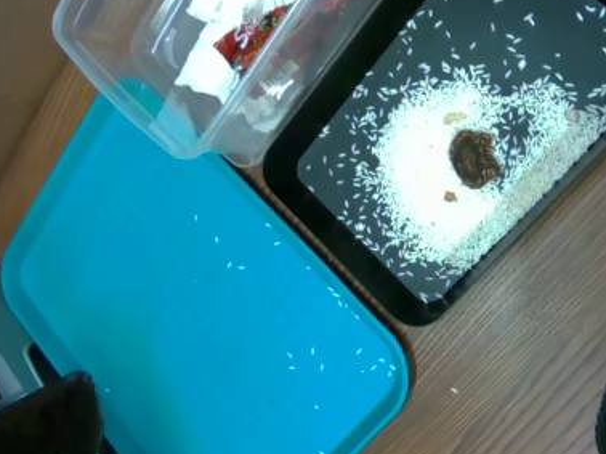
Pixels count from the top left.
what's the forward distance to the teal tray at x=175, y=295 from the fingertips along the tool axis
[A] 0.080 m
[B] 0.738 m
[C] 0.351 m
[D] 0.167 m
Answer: [C]
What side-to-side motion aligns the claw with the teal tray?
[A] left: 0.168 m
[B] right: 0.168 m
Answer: [A]
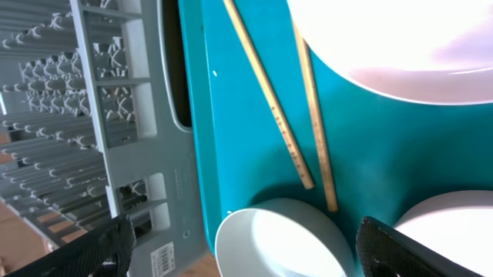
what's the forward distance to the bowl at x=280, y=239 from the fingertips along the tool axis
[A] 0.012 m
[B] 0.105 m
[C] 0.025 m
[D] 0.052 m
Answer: [B]
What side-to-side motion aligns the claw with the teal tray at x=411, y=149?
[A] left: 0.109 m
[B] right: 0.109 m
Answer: [B]
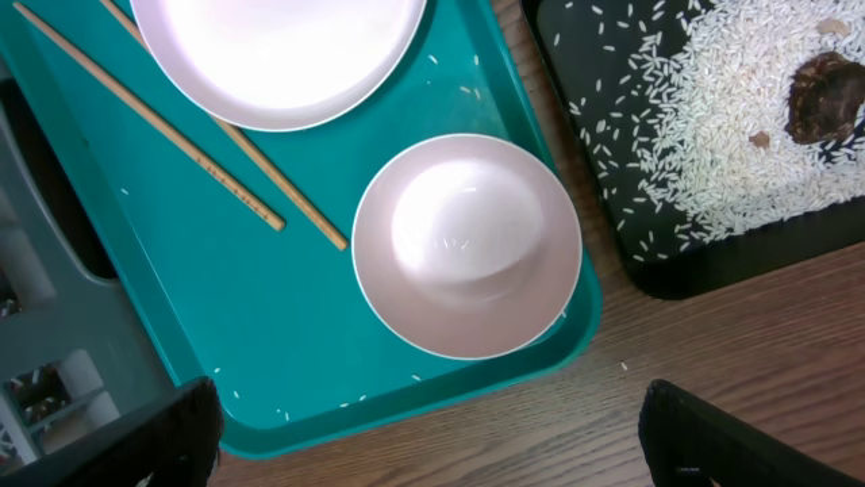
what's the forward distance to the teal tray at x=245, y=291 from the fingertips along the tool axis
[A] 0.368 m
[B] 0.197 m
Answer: [B]
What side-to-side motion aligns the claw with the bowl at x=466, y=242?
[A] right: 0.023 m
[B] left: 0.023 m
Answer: [A]
